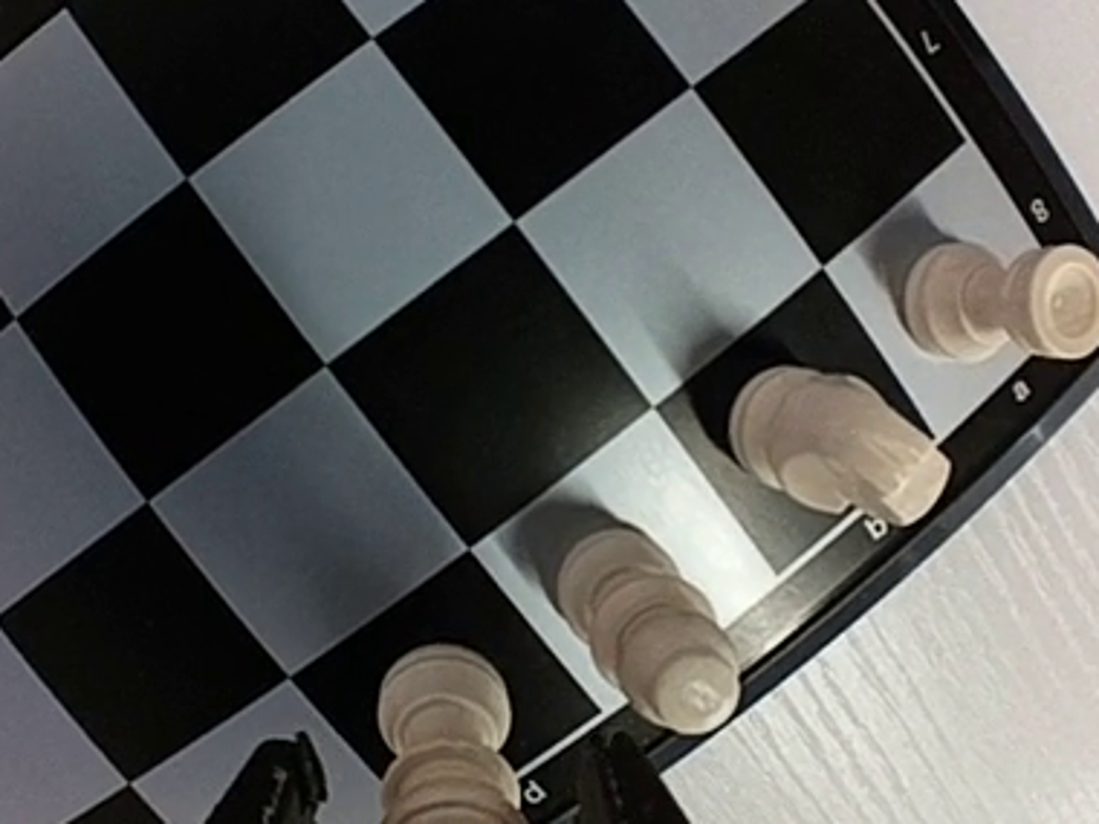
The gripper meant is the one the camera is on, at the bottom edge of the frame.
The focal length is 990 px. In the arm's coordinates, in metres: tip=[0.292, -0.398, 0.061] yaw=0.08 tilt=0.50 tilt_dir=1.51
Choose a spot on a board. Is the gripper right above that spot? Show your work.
Board: pixel (206, 157)
Where the gripper would land: (445, 786)
Error right in the image ~ -0.030 m
Error up in the image ~ 0.071 m
Image right, in the arm's axes = (cos(yaw), sin(yaw)) = (cos(0.08), sin(0.08)) = (0.997, 0.080)
Image up, in the arm's axes = (-sin(yaw), cos(yaw)) = (-0.080, 0.997)
Move = error right * image right + error up * image up = -0.030 * (0.997, 0.080) + 0.071 * (-0.080, 0.997) = (-0.036, 0.068) m
Goal = tip + move = (0.292, -0.398) + (-0.036, 0.068) = (0.256, -0.330) m
Length of the move = sqrt((-0.036)**2 + 0.068**2) = 0.077 m
Lined up (within 0.02 m)? 0.077 >= 0.02, so no
